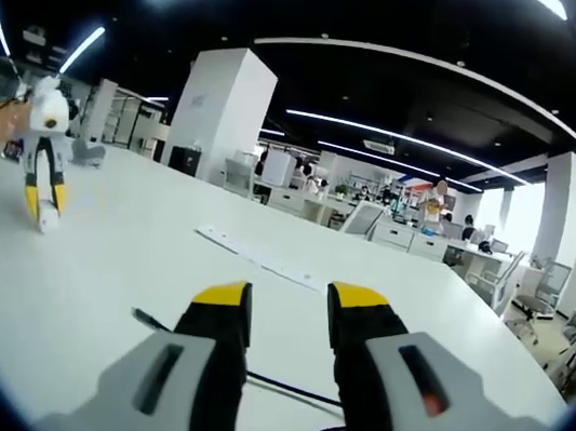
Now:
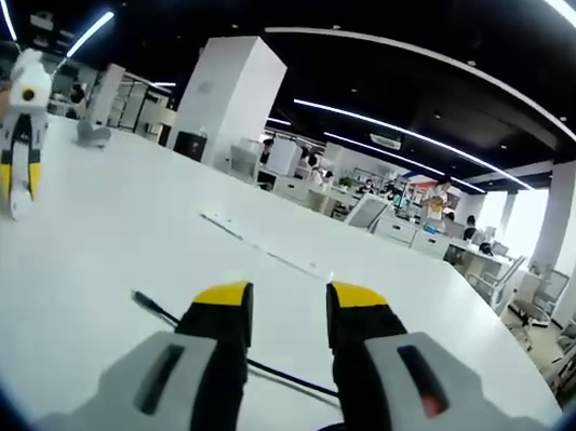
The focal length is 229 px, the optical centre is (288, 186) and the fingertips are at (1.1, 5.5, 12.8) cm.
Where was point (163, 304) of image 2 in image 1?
[162, 320]
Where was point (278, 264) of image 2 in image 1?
[273, 277]
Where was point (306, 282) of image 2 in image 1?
[302, 293]
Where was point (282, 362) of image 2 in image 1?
[280, 372]
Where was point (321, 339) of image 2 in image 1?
[318, 349]
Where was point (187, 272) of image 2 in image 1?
[184, 288]
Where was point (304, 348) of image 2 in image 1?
[301, 358]
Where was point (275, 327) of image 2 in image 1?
[273, 338]
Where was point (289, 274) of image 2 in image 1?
[284, 287]
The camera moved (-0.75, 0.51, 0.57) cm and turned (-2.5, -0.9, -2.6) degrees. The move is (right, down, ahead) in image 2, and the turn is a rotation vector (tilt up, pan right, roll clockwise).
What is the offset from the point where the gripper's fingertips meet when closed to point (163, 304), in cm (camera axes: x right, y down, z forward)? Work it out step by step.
Same point in image 1: (162, 320)
Lens distortion: too large to triangulate
Estimated depth ~ 17.7 cm
Right of the camera ~ -12.2 cm
Down from the camera ~ 11.5 cm
Offset = (right, down, depth) - fingertips = (-12.2, 11.5, 17.7) - (1.1, 5.5, 12.8) = (-13.3, 6.0, 4.9) cm
Between the fingers? no
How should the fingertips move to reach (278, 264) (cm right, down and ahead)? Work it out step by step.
Same point in image 1: (273, 277)
Lens distortion: small
With the camera's turn undone = (273, 277) rotated by (2.5, 0.9, 2.6) degrees = (273, 265)
Disparity in x = 273 - 278 = -5 px, too small to triangulate
Estimated depth ~ 37.4 cm
Right of the camera ~ -1.7 cm
Down from the camera ~ 13.3 cm
Offset = (right, down, depth) - fingertips = (-1.7, 13.3, 37.4) - (1.1, 5.5, 12.8) = (-2.8, 7.8, 24.6) cm
Between the fingers? no
